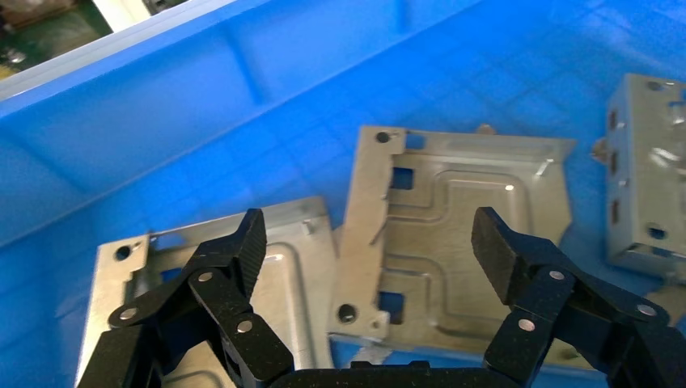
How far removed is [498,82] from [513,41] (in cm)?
6.5

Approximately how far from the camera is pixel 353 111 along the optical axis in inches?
13.73

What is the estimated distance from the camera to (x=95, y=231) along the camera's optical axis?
30.8 centimetres

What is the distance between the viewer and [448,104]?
340 mm

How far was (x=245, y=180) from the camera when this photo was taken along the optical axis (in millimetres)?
319

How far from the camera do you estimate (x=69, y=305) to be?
273 millimetres

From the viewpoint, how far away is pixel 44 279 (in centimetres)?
28.8

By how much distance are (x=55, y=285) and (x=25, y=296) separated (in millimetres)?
23

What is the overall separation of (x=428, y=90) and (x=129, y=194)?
30.4 centimetres

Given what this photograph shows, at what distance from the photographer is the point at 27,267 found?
0.30 metres

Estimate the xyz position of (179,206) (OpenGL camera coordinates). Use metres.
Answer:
(-0.146, -0.007, -0.312)

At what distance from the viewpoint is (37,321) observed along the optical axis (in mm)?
269

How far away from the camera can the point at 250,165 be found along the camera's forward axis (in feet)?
1.07

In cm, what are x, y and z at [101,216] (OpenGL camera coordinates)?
(-22.0, -1.6, -31.6)

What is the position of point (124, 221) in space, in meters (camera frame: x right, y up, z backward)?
(-0.195, -0.020, -0.310)
